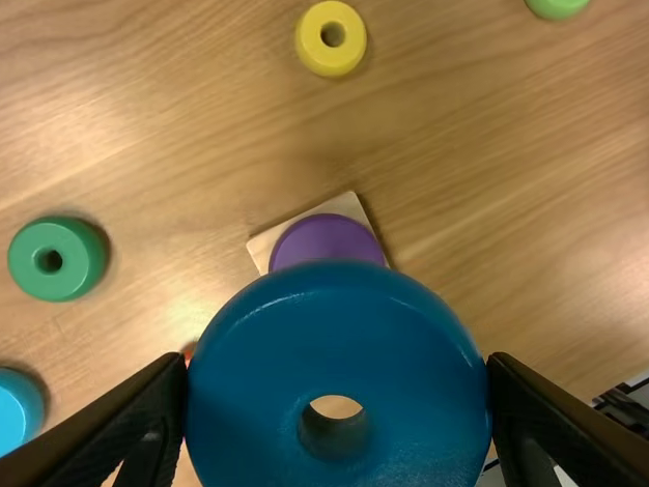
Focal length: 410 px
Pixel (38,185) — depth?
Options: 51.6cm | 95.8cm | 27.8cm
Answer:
27.8cm
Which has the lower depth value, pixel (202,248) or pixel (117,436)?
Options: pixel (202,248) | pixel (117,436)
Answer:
pixel (117,436)
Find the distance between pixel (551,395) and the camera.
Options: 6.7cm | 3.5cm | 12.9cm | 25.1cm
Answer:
6.7cm
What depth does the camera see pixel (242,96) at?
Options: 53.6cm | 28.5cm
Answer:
28.5cm
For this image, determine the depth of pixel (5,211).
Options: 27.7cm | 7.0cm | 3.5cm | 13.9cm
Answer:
27.7cm
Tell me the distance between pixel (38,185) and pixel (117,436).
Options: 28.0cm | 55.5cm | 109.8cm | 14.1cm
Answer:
28.0cm
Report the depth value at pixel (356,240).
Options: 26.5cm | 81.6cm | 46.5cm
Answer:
26.5cm
